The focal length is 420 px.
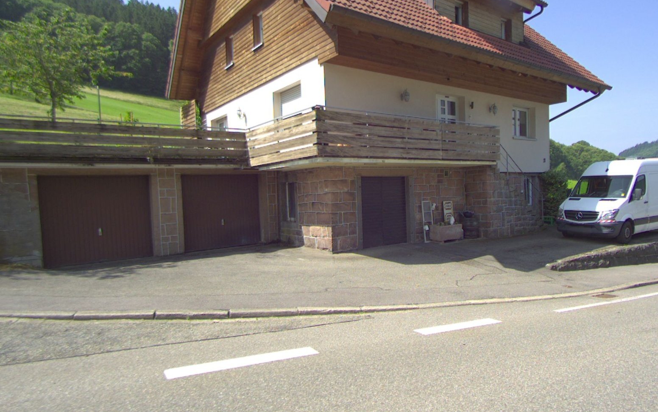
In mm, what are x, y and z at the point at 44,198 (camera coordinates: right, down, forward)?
(-6789, -179, 10223)

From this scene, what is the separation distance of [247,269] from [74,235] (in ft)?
16.7

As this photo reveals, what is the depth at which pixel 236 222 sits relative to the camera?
13.0 meters

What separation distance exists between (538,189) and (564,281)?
32.2 ft

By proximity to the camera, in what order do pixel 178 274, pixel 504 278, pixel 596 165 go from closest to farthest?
pixel 178 274, pixel 504 278, pixel 596 165

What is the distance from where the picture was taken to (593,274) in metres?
9.67

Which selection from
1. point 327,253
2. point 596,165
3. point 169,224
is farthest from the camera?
point 596,165

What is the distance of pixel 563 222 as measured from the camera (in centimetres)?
1342

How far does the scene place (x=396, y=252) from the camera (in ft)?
35.5

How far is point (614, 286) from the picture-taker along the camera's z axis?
8636 millimetres

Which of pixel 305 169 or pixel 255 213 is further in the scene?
pixel 255 213

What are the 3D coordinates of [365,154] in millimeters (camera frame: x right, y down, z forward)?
(912, -1220, 10320)

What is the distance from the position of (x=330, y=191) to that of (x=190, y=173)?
13.8 ft

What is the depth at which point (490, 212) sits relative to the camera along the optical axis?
1402 cm

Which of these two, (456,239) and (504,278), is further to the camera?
(456,239)

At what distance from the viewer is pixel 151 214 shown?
1134cm

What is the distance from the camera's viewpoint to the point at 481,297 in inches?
287

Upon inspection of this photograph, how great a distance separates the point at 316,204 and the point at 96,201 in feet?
18.5

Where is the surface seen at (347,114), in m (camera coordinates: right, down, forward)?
(0.43, -2.05, 9.85)

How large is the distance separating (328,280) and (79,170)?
6949 mm

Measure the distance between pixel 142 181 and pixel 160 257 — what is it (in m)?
2.30

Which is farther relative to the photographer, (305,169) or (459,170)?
(459,170)

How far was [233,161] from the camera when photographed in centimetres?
1207
